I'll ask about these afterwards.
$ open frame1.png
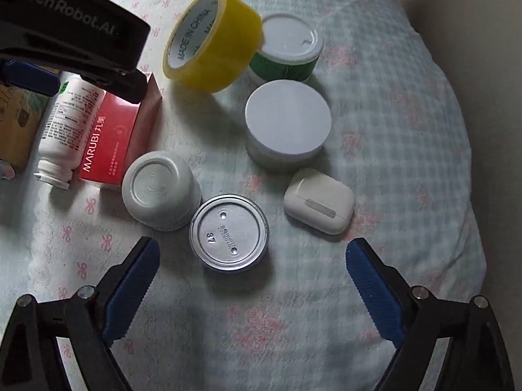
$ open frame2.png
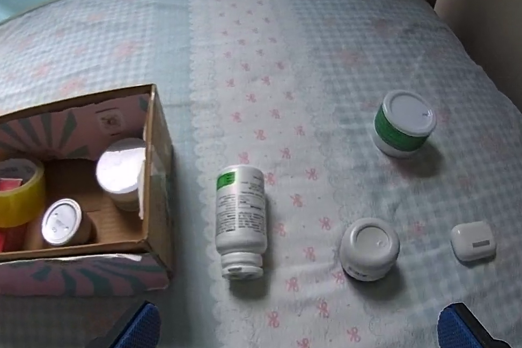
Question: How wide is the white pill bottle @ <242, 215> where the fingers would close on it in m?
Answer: The real-world width of the white pill bottle @ <242, 215> is close to 0.048 m.

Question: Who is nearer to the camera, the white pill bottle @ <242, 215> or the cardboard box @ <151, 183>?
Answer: Of the white pill bottle @ <242, 215> and the cardboard box @ <151, 183>, nearest the camera position is the cardboard box.

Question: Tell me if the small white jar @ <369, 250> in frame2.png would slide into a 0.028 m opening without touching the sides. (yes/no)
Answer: no

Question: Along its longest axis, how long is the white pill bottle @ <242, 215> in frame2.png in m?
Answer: At its longest, the white pill bottle @ <242, 215> in frame2.png measures roughly 0.110 m.

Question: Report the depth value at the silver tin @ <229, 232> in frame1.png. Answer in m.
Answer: Looking through the camera, the silver tin @ <229, 232> in frame1.png is about 0.160 m away.

